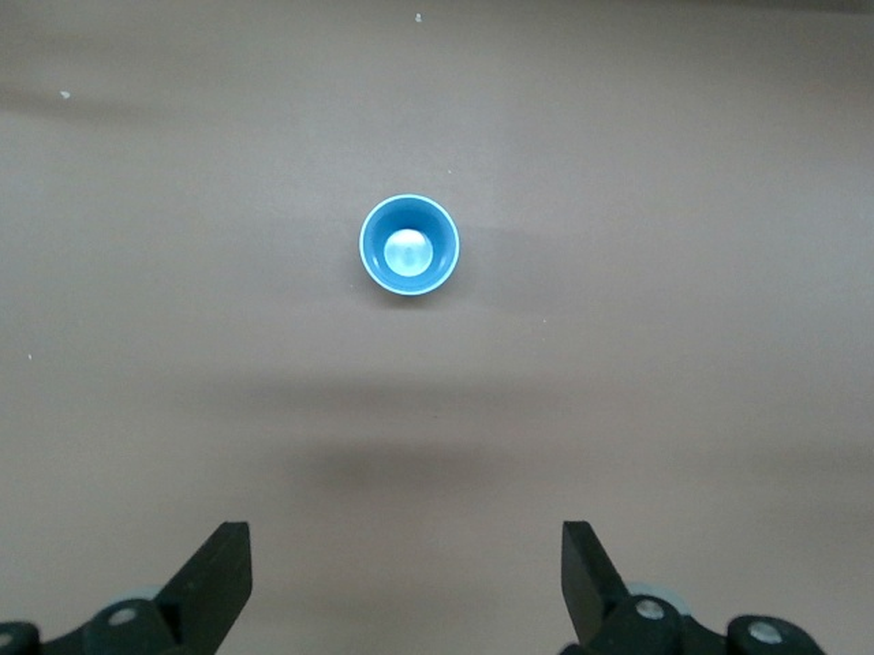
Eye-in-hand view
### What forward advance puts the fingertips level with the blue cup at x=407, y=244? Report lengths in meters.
Approx. 0.373 meters.

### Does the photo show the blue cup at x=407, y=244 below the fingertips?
No.

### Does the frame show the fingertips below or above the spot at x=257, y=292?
In the frame, the fingertips are below the spot at x=257, y=292.

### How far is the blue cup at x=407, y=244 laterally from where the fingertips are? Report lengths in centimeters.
2.4 centimeters to the left or so.

